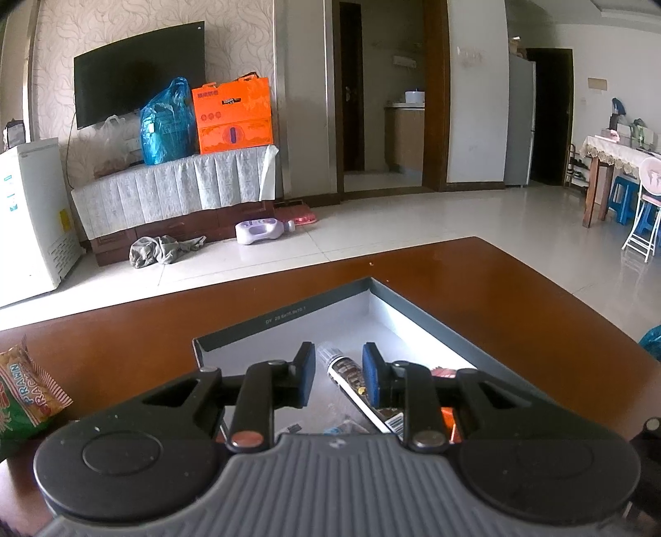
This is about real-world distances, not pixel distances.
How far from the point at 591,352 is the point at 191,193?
1.892 metres

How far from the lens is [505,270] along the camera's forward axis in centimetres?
41.4

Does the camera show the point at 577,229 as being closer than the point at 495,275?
No

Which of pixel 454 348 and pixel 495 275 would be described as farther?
pixel 495 275

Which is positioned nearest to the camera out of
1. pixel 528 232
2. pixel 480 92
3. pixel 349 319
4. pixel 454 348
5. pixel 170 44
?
pixel 454 348

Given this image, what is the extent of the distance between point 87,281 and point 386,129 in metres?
3.807

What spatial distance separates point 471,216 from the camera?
227.2 centimetres

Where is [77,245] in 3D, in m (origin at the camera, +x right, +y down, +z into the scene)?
(-1.918, -0.220, 1.659)

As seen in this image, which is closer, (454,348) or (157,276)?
(454,348)

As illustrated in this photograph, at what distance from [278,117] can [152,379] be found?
7.123ft

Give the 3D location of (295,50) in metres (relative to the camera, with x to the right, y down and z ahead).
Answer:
(-0.307, -1.620, 1.790)

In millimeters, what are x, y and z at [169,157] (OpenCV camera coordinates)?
(-1004, -701, 1547)

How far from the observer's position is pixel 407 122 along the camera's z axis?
337.2 cm

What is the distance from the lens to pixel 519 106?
2844mm

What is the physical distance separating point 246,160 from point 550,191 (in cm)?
391.5

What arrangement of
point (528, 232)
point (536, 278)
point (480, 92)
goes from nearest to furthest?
point (536, 278), point (528, 232), point (480, 92)

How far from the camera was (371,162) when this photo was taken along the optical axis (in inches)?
158.61

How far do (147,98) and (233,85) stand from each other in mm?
714

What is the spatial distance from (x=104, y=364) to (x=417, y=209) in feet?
7.792

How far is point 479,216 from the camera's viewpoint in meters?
2.271

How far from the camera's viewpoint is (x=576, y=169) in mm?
3603

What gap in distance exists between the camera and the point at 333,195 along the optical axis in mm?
2454

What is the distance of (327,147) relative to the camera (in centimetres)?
224.9
